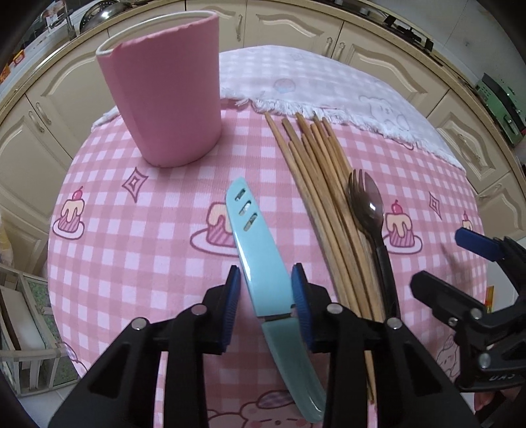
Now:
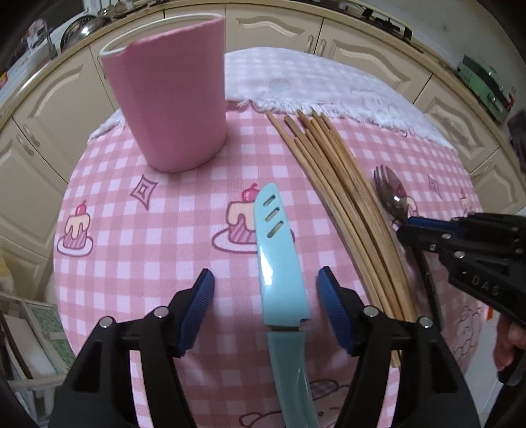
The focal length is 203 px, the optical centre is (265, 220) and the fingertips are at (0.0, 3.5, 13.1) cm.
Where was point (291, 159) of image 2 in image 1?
[282, 164]
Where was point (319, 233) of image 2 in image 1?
[298, 243]
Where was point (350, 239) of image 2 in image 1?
[330, 254]
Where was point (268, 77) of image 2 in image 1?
[274, 76]
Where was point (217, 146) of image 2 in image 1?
[209, 144]
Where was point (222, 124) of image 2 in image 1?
[215, 123]
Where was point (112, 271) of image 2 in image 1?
[98, 257]
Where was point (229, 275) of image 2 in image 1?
[202, 275]
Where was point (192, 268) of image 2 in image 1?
[168, 263]
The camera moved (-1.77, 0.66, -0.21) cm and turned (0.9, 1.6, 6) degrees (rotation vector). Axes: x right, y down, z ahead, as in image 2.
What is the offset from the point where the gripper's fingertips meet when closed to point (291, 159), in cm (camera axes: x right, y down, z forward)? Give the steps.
Same point in image 1: (282, 164)
Lens distortion: too large to triangulate
Estimated depth ~ 16.5 cm
Right of the camera ~ 2.3 cm
Down from the camera ~ -5.1 cm
Offset = (right, down, depth) - fingertips = (2.3, -5.1, 16.5) - (0.0, 3.5, 13.1) = (2.3, -8.6, 3.4) cm
If I closed now, would that point be between the fingertips? no
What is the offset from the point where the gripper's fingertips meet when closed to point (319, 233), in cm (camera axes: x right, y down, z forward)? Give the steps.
Same point in image 1: (298, 243)
Lens distortion: small
Corrected for the turn = (298, 243) rotated by (-0.9, -1.6, -6) degrees = (295, 243)
Shift in x = 295 - 319 = -24 px
Pixels from centre = 295 - 265 = 30 px
Depth = (focal length * move right - pixels from centre * move ahead) / shift = (203 * (-1.77) - 30 * (-0.21)) / (-24) = (-359.31 - (-6.3)) / (-24) = -353.01 / (-24) = 14.7 cm
Right of the camera = (x - centre x) * depth / focal length = (319 - 265) * 14.7 / 203 = 3.9 cm
Down from the camera = (y - centre y) * depth / focal length = (233 - 220) * 14.7 / 203 = 0.9 cm
Offset = (right, down, depth) - fingertips = (3.9, 0.9, 14.7) - (0.0, 3.5, 13.1) = (3.9, -2.6, 1.6) cm
If I closed now, would that point be between the fingertips? no
